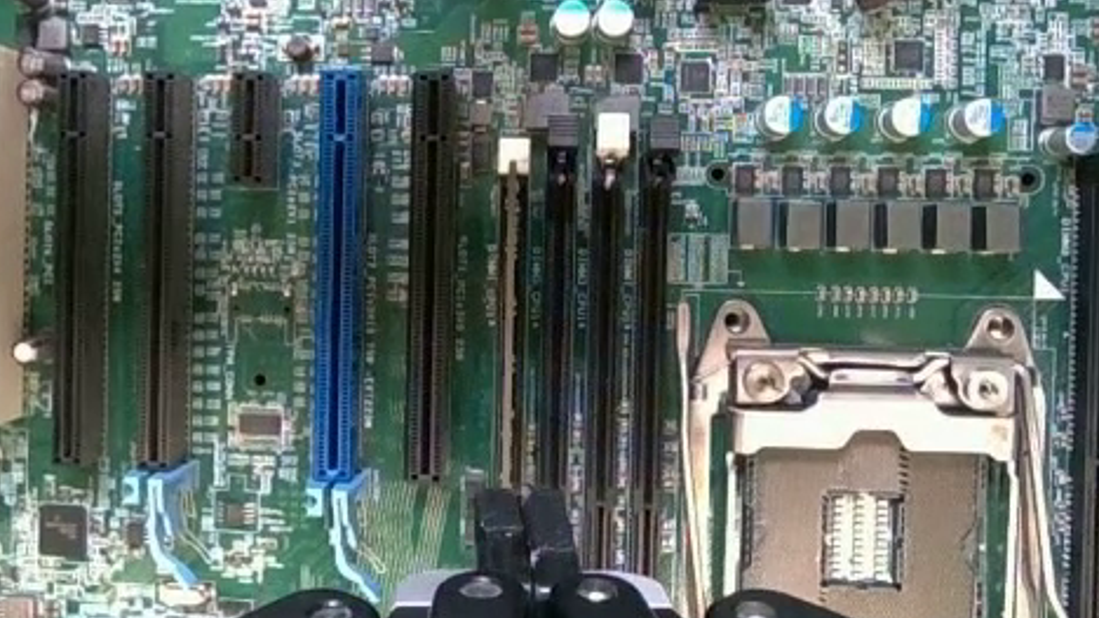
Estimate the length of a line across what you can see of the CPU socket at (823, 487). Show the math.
True size ≈ 7.3 cm
Opposite edges: (692, 484), (1044, 494)
Size in the image = √((1044 − 692)² + (494 − 484)²) = 352 px
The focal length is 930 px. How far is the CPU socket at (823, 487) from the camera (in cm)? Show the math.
Distance from the camera = focal length × true size ÷ size in the image = 930 × 7.3 ÷ 352 = 19.3 cm
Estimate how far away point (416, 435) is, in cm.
20.1
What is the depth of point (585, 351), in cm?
20.5
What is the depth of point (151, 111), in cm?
20.5
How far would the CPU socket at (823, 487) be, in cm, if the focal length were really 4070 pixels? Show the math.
Distance from the camera = focal length × true size ÷ size in the image = 4070 × 7.3 ÷ 352 = 84.4 cm
